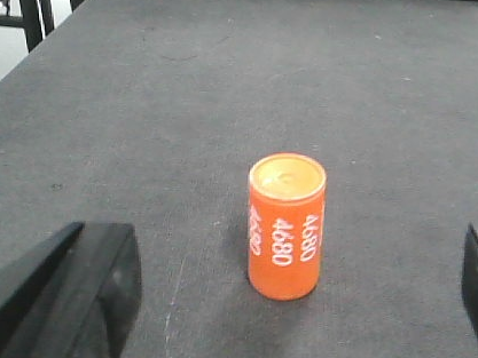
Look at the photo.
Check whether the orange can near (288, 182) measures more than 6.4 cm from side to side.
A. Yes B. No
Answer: B
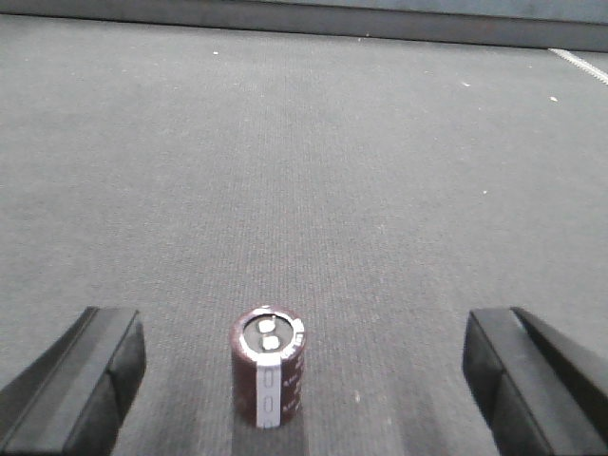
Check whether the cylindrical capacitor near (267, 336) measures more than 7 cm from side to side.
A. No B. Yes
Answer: A
